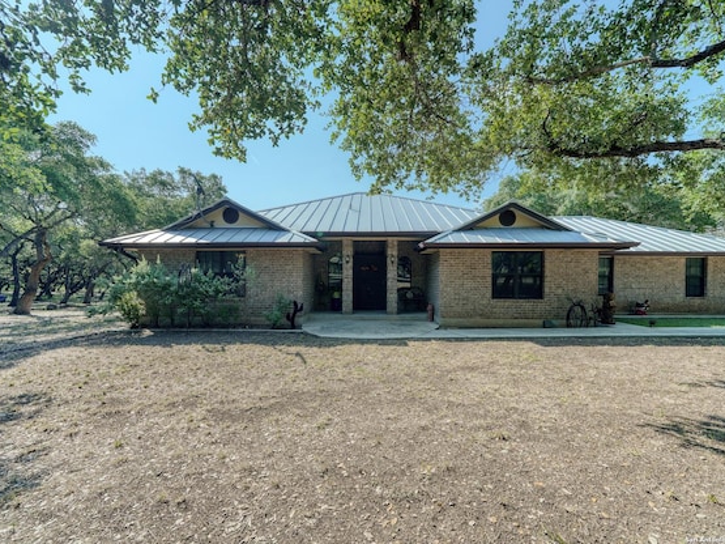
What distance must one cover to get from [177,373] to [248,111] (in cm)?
533

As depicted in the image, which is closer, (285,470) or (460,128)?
(285,470)

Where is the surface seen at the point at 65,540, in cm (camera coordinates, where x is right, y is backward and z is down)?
(-212, -238, 193)

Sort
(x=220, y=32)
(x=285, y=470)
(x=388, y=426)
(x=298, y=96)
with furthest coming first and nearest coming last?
(x=298, y=96) → (x=220, y=32) → (x=388, y=426) → (x=285, y=470)

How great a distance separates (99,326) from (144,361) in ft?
22.9

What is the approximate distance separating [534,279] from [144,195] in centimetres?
3142

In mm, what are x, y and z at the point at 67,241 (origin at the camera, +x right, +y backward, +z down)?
(-19905, -22414, -2081)

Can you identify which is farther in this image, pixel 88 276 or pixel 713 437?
pixel 88 276

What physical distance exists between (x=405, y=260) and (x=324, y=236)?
13.4 feet

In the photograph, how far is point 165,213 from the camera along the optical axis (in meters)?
26.0

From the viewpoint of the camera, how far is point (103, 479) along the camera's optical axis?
3.11 metres

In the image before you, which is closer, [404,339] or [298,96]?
[298,96]

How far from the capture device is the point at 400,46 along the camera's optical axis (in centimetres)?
573

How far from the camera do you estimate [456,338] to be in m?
9.45

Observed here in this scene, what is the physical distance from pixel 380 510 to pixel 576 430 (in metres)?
2.76

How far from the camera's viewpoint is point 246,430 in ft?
13.1

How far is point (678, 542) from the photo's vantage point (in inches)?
84.9

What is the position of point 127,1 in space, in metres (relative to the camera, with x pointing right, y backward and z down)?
(-3.56, -4.99, -4.10)

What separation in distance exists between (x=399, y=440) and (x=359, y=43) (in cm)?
673

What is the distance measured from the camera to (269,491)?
9.32 ft

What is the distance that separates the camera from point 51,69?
5.66 m

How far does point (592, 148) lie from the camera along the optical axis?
6.93 metres

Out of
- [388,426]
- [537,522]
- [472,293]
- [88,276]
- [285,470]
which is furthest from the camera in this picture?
[88,276]
